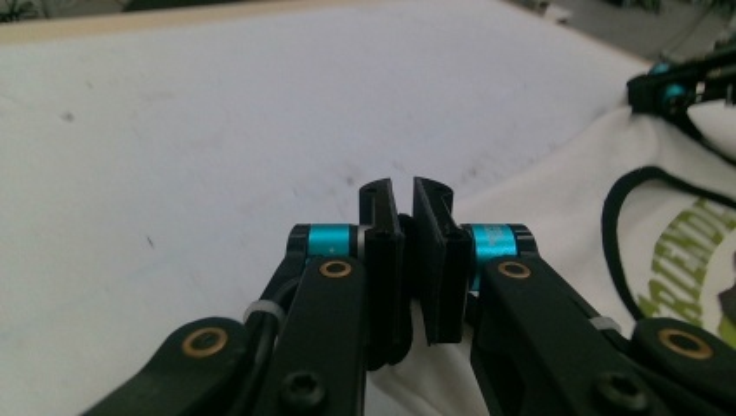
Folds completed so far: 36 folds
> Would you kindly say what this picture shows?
It shows a black and blue robotic gripper above a white table with a pale printed cloth on the right.
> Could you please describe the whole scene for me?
A black robotic gripper with bright blue metallic parts reaches over a white tabletop. To the right lies a pale cloth with green lettering and a black cord or strip on it. Part of another black and blue mechanism is visible at the upper right.
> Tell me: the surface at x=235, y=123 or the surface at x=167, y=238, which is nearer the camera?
The surface at x=167, y=238 is closest.
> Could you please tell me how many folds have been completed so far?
So far, 36 folds have been completed.
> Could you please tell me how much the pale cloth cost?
I'm sorry, but the cloth's price can't be told from the photo.
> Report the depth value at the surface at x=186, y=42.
Depth: 27.5 cm.
